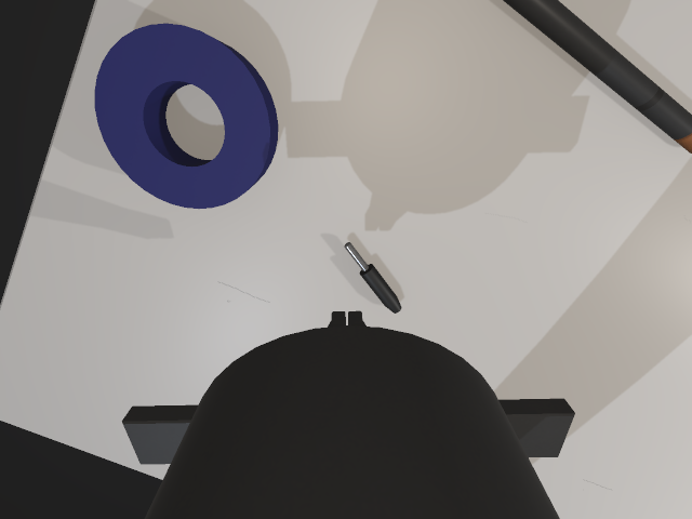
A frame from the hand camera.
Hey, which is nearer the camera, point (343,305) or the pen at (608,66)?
pen at (608,66)
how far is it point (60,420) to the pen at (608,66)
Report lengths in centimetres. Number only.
37
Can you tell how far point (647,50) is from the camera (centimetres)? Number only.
14
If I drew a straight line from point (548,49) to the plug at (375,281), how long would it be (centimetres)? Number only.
13
